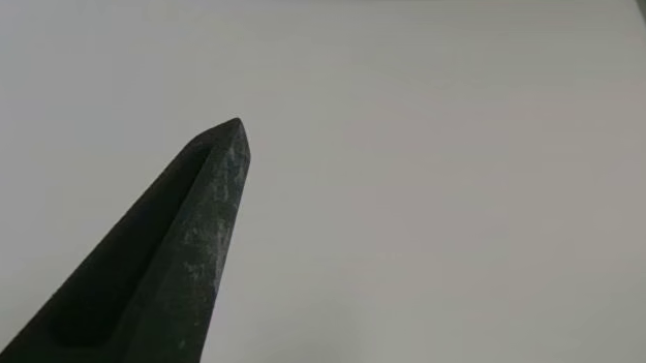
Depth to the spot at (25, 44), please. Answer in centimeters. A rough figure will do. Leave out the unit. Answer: 42
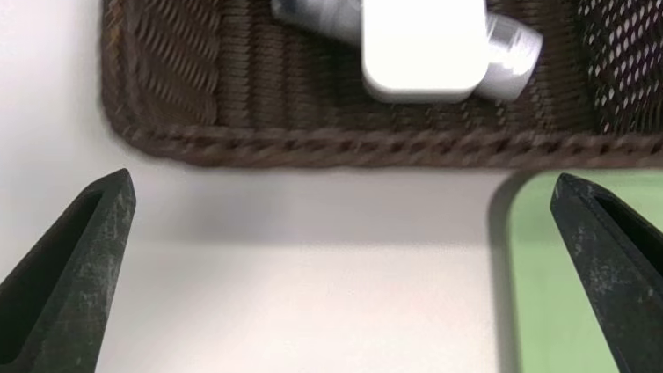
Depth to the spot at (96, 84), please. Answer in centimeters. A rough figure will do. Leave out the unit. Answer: 36
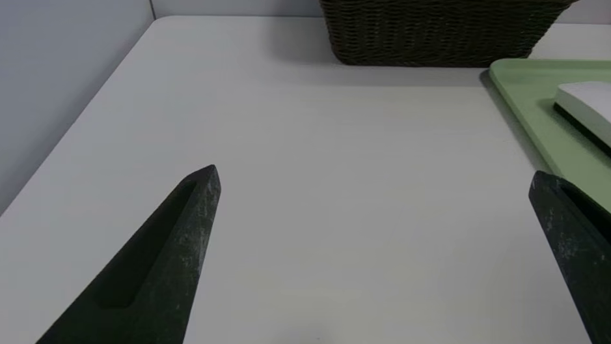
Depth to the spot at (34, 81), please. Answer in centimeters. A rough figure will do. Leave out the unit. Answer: 38
